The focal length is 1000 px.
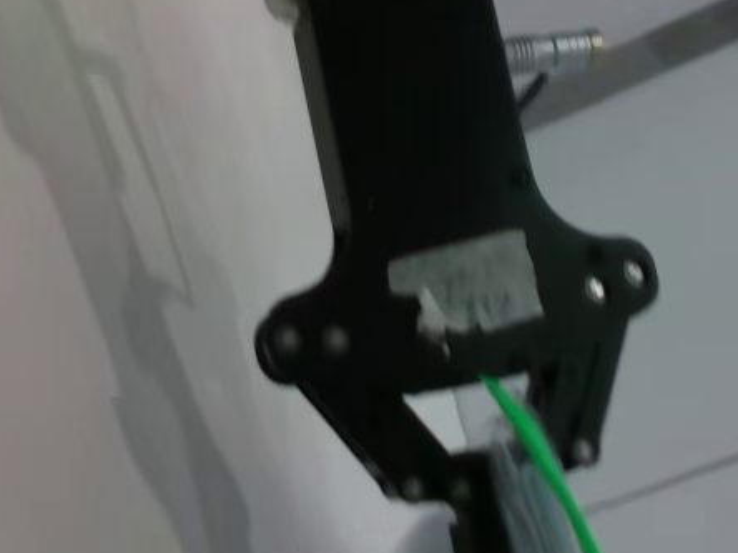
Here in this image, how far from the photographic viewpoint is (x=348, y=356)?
0.637 ft

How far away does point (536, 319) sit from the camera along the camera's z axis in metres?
0.198

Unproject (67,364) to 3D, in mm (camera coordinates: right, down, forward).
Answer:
(-56, 16, 190)

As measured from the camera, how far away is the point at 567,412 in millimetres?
200

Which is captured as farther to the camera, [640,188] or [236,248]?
[640,188]

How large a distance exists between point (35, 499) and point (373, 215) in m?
0.082

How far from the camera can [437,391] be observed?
0.195 meters

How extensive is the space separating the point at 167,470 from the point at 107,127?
0.314ft

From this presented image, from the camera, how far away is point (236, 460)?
0.259 m

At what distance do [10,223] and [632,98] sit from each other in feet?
2.836

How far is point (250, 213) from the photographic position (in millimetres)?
377

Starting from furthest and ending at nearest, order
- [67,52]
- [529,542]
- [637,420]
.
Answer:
[637,420] > [67,52] > [529,542]

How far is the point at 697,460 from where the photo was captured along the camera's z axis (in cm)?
79.4

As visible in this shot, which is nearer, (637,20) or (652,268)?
(652,268)

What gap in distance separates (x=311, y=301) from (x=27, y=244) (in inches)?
2.14

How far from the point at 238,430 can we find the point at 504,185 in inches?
4.23

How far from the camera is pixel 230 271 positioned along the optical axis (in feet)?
1.049

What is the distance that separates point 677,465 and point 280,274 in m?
0.522

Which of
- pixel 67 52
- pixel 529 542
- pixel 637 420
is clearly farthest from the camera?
pixel 637 420

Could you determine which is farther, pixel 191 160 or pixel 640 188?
pixel 640 188

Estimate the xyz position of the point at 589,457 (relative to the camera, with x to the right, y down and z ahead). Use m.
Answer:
(0.044, 0.036, 0.199)

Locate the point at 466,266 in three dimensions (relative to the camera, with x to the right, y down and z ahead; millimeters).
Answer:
(19, -2, 198)

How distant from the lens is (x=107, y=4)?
0.308 meters
